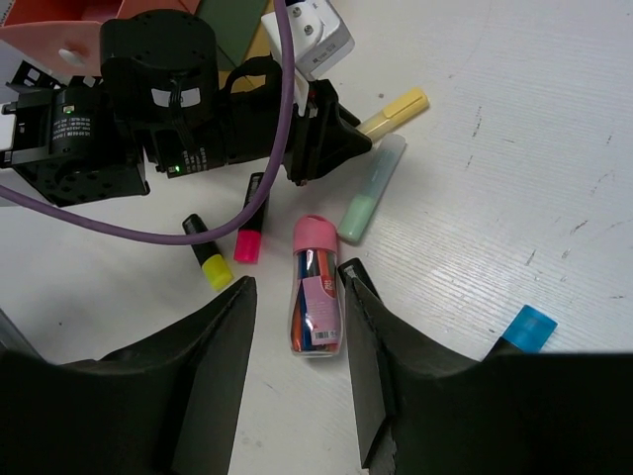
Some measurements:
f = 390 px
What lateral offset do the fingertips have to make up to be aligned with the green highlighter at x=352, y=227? Just about 0.040 m to the right.
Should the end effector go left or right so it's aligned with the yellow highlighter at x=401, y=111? right
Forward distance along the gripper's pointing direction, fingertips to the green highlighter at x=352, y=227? Looks like 0.166 m.
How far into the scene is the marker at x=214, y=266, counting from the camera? Estimated at 0.429 m.
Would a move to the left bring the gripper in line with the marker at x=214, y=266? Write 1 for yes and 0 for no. 1
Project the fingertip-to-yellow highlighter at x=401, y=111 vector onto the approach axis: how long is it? That'd be 0.271 m.
